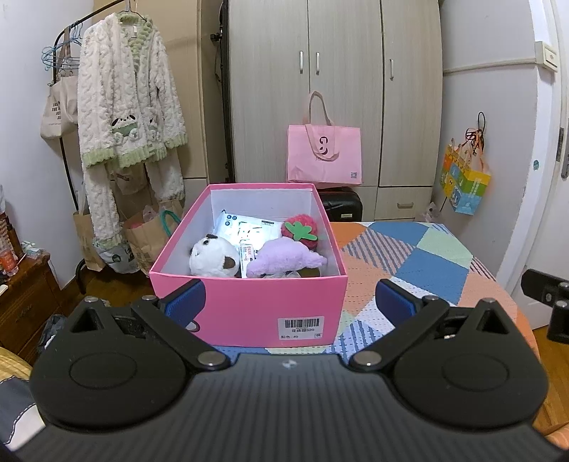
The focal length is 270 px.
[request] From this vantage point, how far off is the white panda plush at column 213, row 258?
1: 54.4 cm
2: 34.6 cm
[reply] 2: 34.6 cm
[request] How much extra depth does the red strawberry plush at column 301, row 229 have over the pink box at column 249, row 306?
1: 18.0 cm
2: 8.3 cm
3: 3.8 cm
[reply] 1: 18.0 cm
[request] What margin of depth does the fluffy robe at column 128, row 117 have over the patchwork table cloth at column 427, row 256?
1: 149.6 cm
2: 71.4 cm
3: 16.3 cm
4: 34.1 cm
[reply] 4: 34.1 cm
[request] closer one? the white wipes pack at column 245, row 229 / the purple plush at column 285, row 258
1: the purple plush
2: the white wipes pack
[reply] 1: the purple plush
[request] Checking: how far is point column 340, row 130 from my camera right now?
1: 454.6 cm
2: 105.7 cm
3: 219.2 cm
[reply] 2: 105.7 cm
